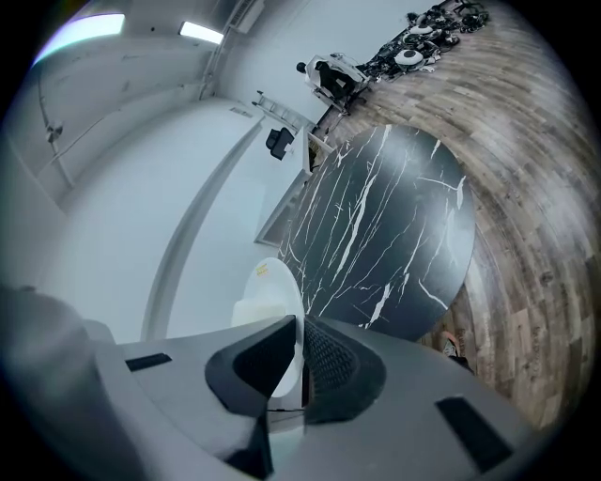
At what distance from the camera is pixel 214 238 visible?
1268mm

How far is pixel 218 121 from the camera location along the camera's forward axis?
1929 mm

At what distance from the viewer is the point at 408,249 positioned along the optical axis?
0.714 ft

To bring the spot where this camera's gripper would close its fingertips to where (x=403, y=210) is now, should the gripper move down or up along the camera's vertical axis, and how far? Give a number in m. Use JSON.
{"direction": "up", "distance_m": 0.119}

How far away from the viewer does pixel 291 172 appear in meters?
0.97

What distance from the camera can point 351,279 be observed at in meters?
0.31

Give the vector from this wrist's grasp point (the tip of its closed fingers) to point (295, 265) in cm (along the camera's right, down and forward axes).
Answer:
(-1.6, 3.6, 47.4)

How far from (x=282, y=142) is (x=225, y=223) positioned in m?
1.52

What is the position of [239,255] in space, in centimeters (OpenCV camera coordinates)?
(-60.8, 11.3, 134.9)

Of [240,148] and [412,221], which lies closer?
[412,221]

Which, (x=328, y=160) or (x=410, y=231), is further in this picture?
(x=328, y=160)

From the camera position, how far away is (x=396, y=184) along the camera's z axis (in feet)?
0.88

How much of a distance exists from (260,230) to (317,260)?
101.2 centimetres

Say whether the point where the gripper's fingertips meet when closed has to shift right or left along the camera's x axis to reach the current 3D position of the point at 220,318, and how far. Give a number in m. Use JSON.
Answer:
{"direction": "left", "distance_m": 0.659}

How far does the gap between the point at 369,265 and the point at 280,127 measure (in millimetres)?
4291

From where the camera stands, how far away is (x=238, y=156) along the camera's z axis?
1.92 metres

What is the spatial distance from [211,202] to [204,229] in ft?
1.19

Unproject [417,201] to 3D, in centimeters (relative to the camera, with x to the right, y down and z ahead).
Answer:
(22.3, -8.1, 22.1)

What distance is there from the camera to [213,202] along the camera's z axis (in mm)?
1414

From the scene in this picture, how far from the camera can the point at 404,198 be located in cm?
24.7

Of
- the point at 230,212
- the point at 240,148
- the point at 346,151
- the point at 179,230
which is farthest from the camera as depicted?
the point at 240,148

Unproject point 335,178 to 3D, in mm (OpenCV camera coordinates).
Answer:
(132, -250, 502)

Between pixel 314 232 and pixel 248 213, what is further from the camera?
pixel 248 213

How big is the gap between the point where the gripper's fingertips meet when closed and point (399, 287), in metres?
0.21

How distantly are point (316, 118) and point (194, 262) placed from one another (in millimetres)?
4255

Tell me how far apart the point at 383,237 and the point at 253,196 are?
1.79 meters

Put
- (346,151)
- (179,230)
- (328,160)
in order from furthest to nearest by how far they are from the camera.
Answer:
(179,230) → (328,160) → (346,151)
